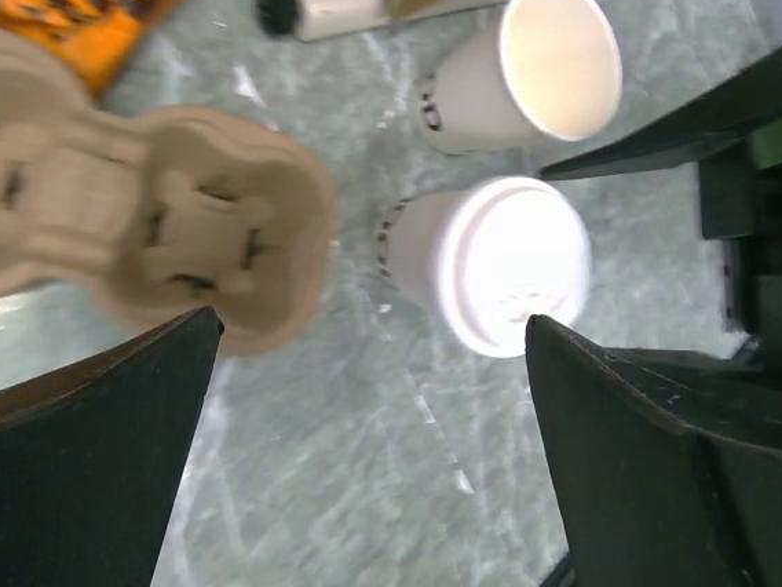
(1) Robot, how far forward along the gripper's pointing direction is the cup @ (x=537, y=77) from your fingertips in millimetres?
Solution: It's 189 millimetres.
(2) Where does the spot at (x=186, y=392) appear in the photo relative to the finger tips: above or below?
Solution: In the photo, the spot at (x=186, y=392) is below the finger tips.
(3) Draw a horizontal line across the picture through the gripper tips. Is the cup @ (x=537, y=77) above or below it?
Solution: In the picture, the cup @ (x=537, y=77) is above the gripper tips.
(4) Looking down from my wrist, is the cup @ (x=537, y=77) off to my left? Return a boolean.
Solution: false
